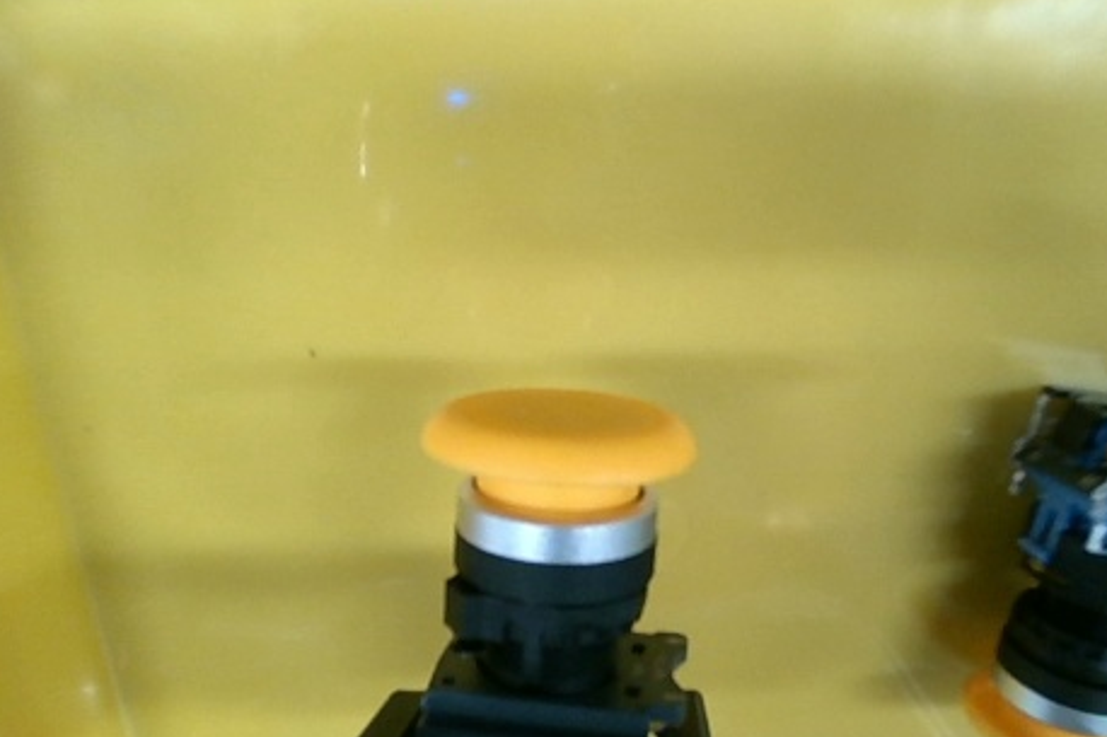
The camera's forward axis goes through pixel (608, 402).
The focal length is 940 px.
**Question:** What are the camera-frame x, y, z coordinates of the yellow button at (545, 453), in millimeters? The axes are x right, y up, z forward.
**Answer:** (-9, -7, 135)

